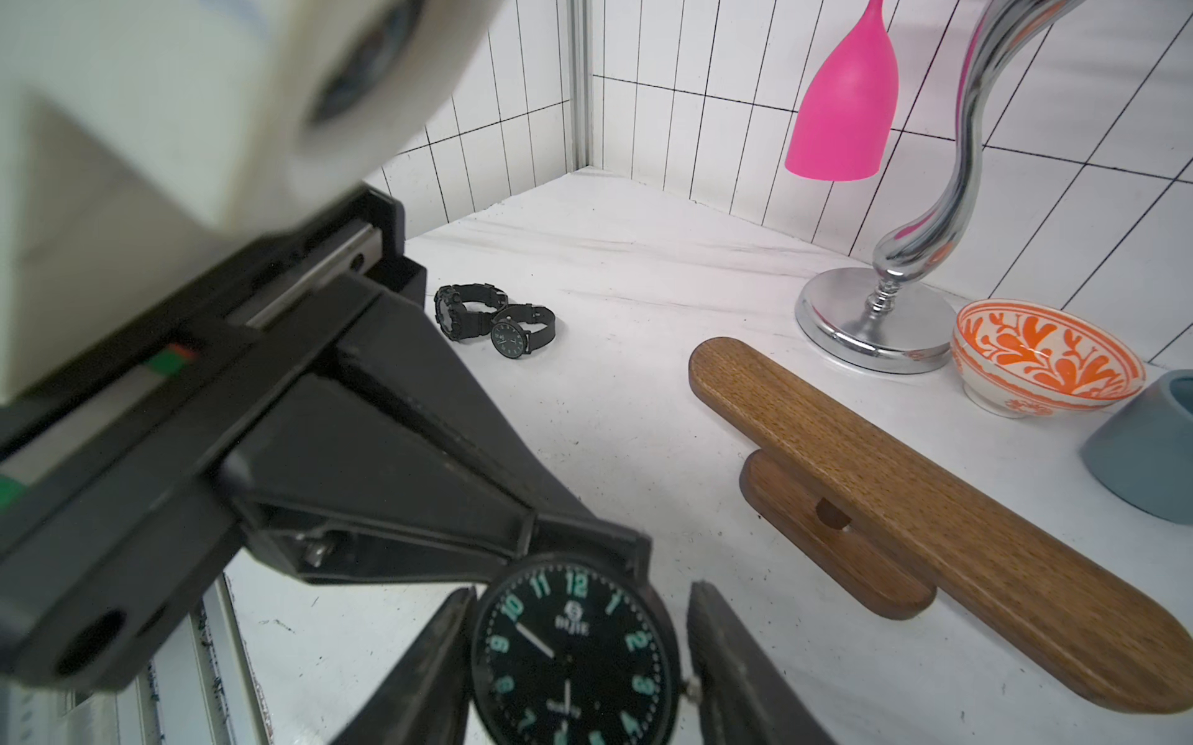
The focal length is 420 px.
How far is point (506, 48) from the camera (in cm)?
66.6
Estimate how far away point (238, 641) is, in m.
0.261
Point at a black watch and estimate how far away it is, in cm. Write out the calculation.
Pixel: (571, 652)
Opposite edges: (471, 648), (676, 648)
Apparent span = 676 - 471 = 205 px
True span ≈ 3.6 cm
Distance = focal length * true span / apparent span = 420 * 3.6 / 205 = 7.4 cm
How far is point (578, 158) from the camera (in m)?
0.863
